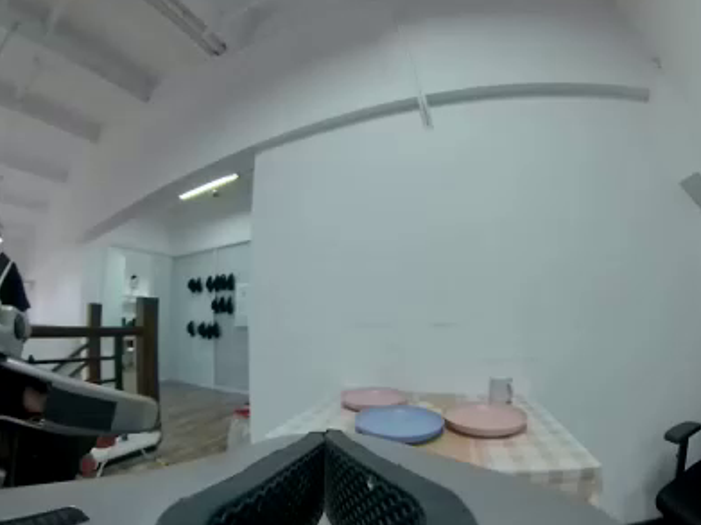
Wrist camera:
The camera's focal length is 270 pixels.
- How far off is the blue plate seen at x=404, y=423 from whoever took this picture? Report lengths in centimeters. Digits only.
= 70.1
